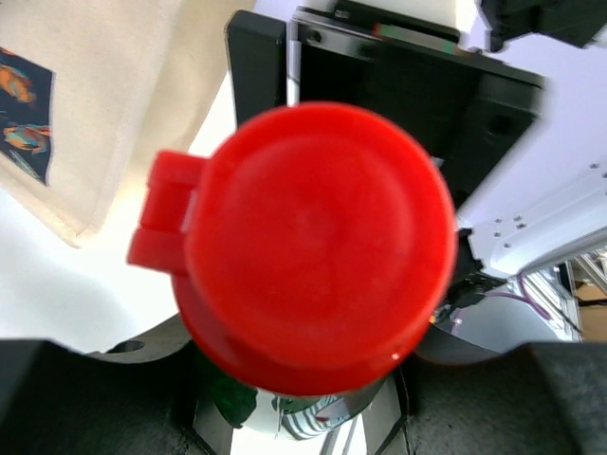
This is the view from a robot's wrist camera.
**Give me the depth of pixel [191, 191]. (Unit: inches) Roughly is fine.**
It's about 3in away.

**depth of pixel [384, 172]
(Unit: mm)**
The camera is 64mm from pixel [384, 172].

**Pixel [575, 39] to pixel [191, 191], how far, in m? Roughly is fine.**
About 0.24m, straight-line.

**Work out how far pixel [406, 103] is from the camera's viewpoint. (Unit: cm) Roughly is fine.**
It's roughly 15cm from the lens.

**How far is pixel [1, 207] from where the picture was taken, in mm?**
About 308mm.

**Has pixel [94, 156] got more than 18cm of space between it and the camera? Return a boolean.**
true

